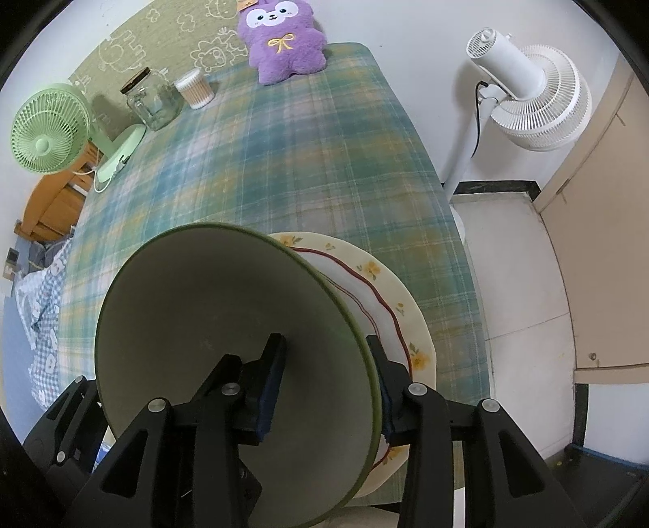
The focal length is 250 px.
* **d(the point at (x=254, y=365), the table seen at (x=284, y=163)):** 237 millimetres
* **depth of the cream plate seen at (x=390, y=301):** 150 millimetres
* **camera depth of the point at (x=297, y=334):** 110 millimetres
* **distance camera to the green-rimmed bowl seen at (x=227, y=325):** 124 millimetres
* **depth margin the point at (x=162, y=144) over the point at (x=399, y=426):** 285 millimetres
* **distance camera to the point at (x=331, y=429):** 90 millimetres
